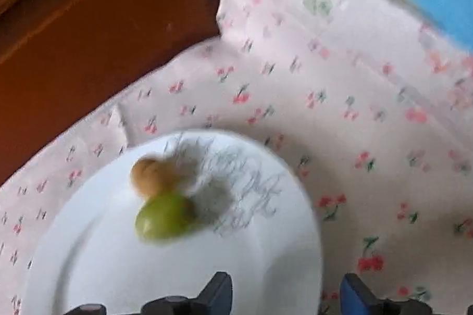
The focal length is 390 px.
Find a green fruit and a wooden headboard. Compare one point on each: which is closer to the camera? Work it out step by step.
Green fruit: at (167, 215), depth ≈ 21.0 cm
Wooden headboard: at (95, 6), depth ≈ 26.5 cm
Compare the depths: 21.0 < 26.5
Closer: green fruit
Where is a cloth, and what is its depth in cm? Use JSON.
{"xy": [443, 180], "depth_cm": 17.1}
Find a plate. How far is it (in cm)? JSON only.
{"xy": [260, 234], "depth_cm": 19.3}
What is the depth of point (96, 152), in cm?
30.0
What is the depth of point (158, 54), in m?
0.324
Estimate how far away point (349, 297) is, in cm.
11.7
